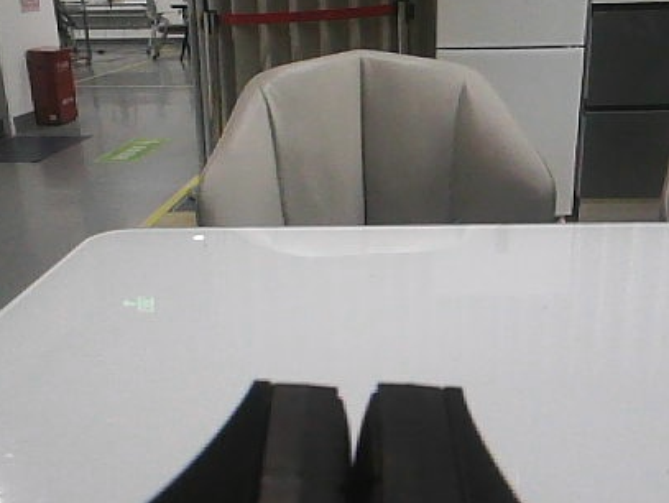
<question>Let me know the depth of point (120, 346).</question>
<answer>From where the picture was taken, point (120, 346) is about 64 cm away.</answer>
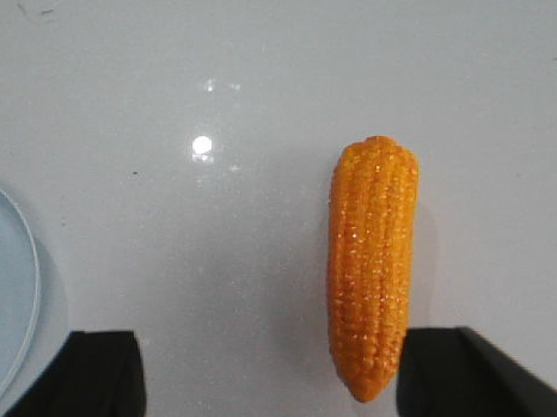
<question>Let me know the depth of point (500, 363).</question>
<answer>From where the picture was taken, point (500, 363) is about 10 cm away.</answer>
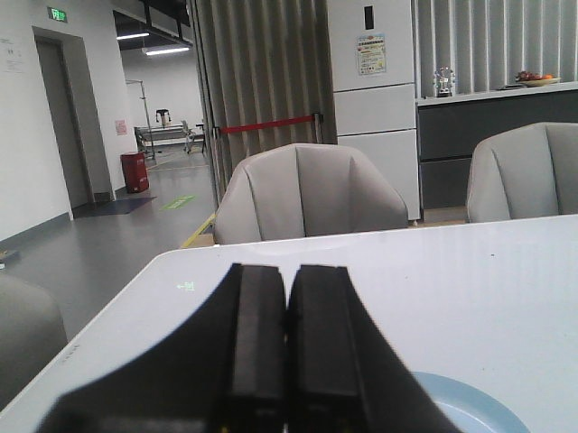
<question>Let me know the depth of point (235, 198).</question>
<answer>From where the picture was taken, point (235, 198) is about 115 cm away.</answer>
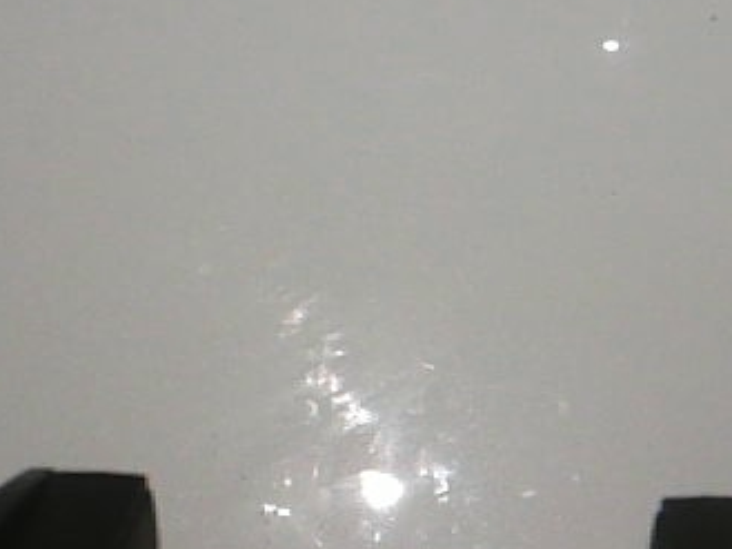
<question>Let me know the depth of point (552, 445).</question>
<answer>From where the picture was taken, point (552, 445) is about 40 cm away.</answer>
